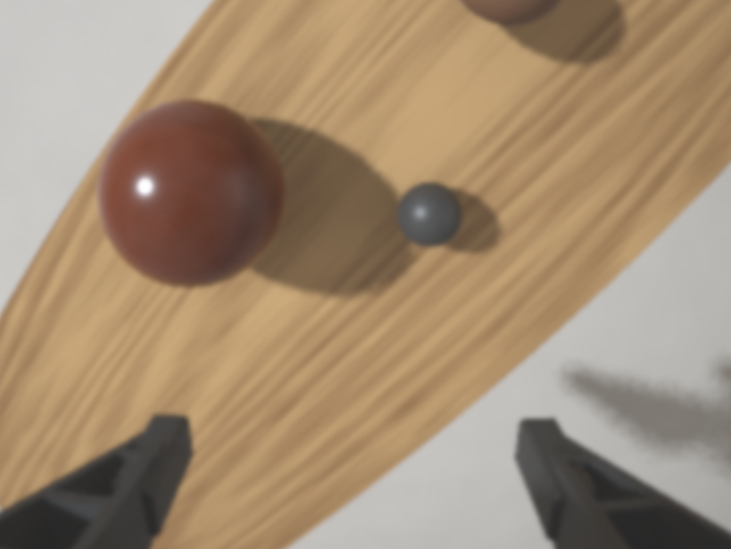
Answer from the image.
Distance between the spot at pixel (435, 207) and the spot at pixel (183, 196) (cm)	9.5cm
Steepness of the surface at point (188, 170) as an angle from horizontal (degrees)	35 degrees
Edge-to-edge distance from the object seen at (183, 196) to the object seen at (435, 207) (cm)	4.6cm
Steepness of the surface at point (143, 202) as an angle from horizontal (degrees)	22 degrees
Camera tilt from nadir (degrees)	29 degrees
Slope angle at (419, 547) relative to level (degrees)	0 degrees
